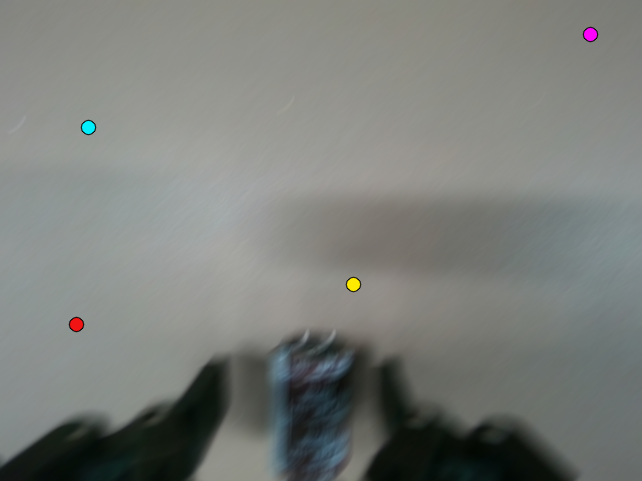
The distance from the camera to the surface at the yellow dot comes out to 16.0 centimeters.
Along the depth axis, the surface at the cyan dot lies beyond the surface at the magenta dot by 2.3 centimeters.
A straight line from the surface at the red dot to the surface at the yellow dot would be 12.6 centimeters long.
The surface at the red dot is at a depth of 17.4 centimeters.
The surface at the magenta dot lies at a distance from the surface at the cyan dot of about 20.7 centimeters.
